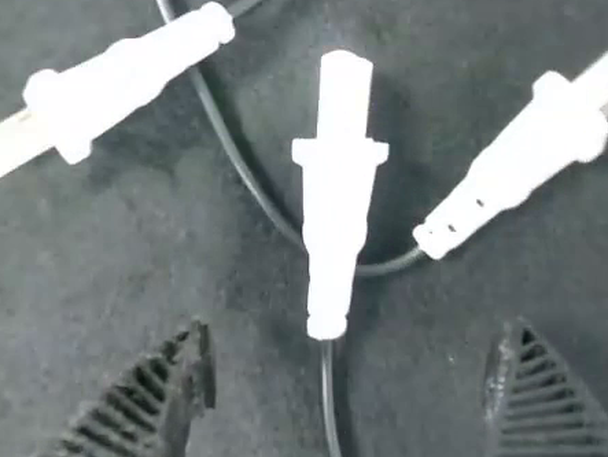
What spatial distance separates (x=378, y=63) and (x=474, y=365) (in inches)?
2.57

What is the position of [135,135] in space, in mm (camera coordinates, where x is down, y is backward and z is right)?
(-19, -126, -34)

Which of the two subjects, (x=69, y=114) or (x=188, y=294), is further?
(x=188, y=294)

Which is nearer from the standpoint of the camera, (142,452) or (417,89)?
(142,452)

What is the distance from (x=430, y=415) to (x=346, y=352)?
23 mm

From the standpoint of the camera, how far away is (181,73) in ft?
0.410

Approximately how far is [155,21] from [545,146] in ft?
0.257

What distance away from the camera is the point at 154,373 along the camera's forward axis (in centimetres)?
10.4

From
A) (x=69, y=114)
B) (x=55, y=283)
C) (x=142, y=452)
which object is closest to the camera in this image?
(x=142, y=452)

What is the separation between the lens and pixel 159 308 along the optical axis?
12.9 cm

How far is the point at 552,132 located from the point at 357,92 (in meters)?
0.036

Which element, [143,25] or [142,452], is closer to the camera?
[142,452]

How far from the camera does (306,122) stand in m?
0.127

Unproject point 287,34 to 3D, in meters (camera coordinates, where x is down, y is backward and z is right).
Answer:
(-0.038, -0.125, -0.003)

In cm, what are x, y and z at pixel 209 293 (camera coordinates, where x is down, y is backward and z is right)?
(1.4, -12.9, -2.0)

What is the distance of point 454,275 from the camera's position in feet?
0.428

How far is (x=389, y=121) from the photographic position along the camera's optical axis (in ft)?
0.417

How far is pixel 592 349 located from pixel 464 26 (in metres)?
0.071

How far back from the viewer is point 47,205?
127 millimetres

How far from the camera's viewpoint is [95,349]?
0.130m

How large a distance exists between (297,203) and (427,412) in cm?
5.3

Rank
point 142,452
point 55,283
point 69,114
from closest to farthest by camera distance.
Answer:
1. point 142,452
2. point 69,114
3. point 55,283

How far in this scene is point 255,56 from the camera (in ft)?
0.411
